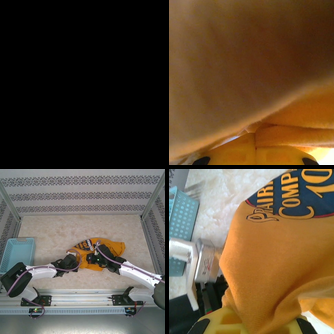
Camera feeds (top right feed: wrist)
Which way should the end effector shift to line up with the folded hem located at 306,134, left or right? right
